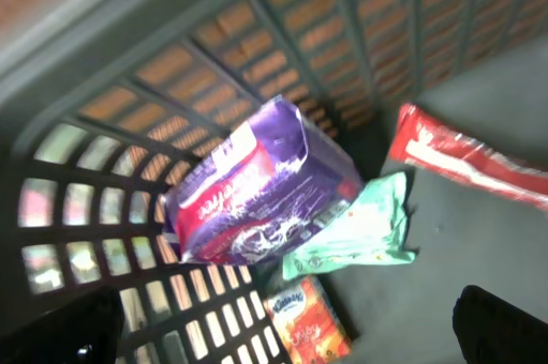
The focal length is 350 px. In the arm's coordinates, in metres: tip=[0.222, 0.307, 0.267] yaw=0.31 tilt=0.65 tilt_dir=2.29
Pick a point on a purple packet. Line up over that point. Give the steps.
Purple packet: pixel (276, 182)
Spot straight below the gripper: (358, 252)
Offset right in the image ≈ -0.041 m
Offset up in the image ≈ 0.050 m
Image right, in the arm's axes = (cos(yaw), sin(yaw)) = (cos(0.31), sin(0.31)) = (0.952, 0.305)
Image up, in the arm's axes = (-sin(yaw), cos(yaw)) = (-0.305, 0.952)
Move = offset right × image right + offset up × image up = -0.041 × (0.952, 0.305) + 0.050 × (-0.305, 0.952) = (-0.054, 0.035) m
New position = tip + move = (0.222, 0.307) + (-0.054, 0.035) = (0.168, 0.342) m
Length of the move = √((-0.054)² + 0.035²) = 0.064 m
Lined up before the move (within 0.02 m)? 0.064 ≥ 0.02, so no
